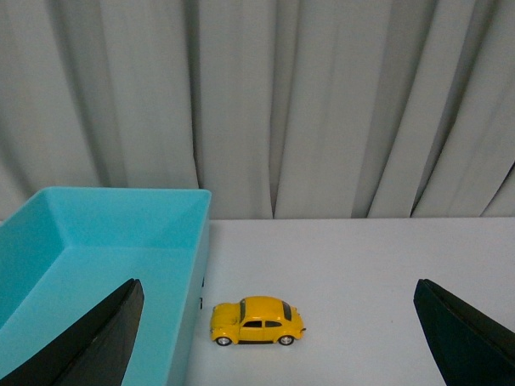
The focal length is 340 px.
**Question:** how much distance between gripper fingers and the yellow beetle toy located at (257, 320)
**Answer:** The gap between the jaw tips and the yellow beetle toy located at (257, 320) is about 27.1 cm.

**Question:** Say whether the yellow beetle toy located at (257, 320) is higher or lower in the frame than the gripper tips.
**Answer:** In the frame, the yellow beetle toy located at (257, 320) appears lower than the gripper tips.

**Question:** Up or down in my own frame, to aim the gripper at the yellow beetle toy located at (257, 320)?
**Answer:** In gripper coordinates, pointing straight at the yellow beetle toy located at (257, 320) requires the gripper to move down.

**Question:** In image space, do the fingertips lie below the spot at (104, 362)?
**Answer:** No.

